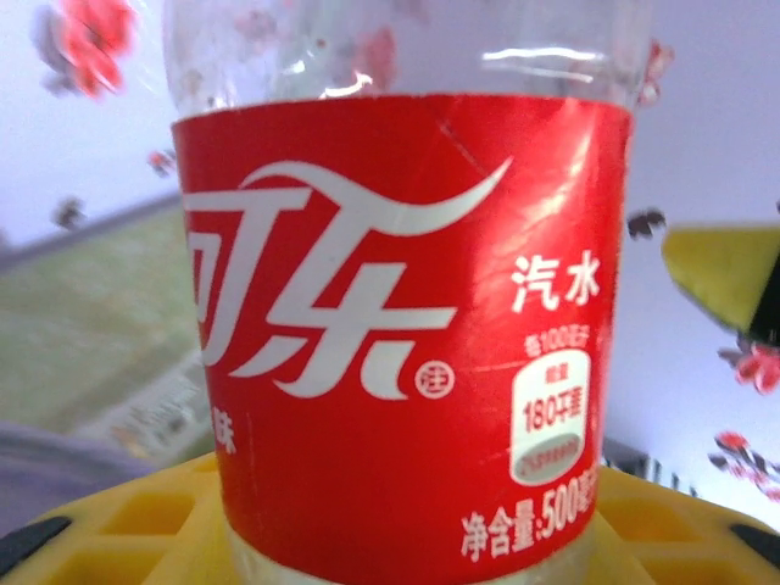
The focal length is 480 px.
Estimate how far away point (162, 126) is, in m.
0.562
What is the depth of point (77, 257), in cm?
52.4
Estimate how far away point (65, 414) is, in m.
0.418
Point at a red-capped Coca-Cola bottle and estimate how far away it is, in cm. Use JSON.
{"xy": [402, 167], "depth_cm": 4.9}
